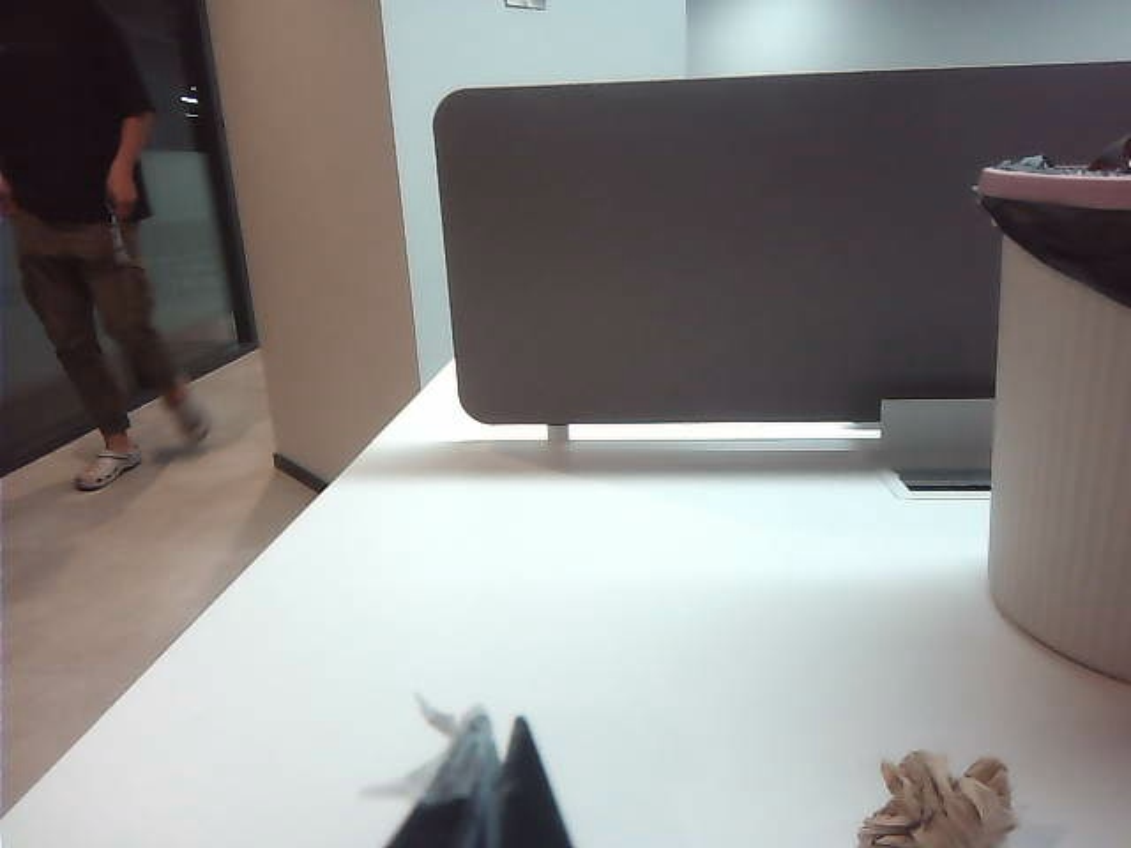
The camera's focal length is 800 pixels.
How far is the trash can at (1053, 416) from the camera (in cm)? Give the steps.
Actual span ≈ 26.3 cm
Edge pixels: (1053, 174), (1053, 651)
Apparent span = 651 - 174 = 477 px
Distance from the camera = focal length · actual span / apparent span = 800 · 26.3 / 477 = 44.1 cm
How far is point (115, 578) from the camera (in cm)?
220.5
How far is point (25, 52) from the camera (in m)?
2.290
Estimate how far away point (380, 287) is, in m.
2.059
